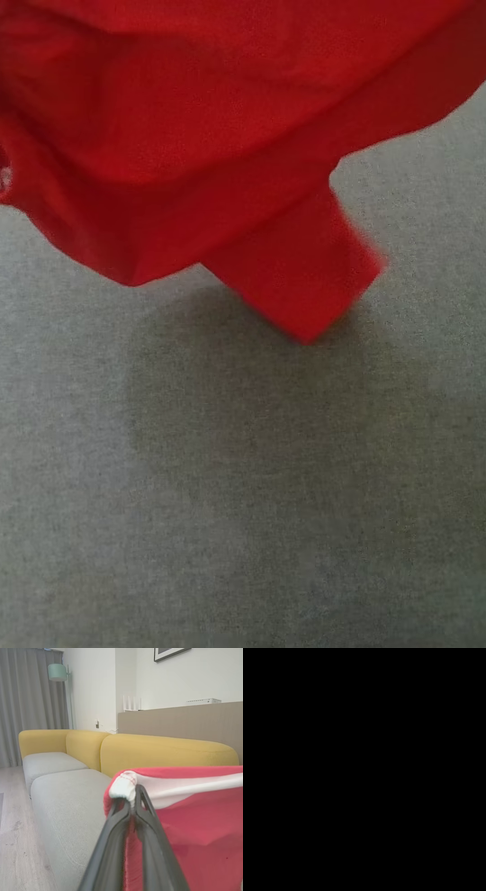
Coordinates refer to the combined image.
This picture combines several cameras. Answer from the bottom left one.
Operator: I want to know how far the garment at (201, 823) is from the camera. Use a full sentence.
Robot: The garment at (201, 823) is at a depth of 5.5 in.
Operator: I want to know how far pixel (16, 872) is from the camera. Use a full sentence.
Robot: Pixel (16, 872) is at a depth of 33.8 in.
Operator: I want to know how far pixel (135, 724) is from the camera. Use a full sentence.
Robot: Pixel (135, 724) is at a depth of 62.4 in.
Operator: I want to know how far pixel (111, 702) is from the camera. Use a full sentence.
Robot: Pixel (111, 702) is at a depth of 74.1 in.
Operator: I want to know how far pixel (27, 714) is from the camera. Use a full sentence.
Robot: Pixel (27, 714) is at a depth of 119.1 in.
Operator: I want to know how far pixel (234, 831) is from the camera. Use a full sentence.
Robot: Pixel (234, 831) is at a depth of 6.2 in.
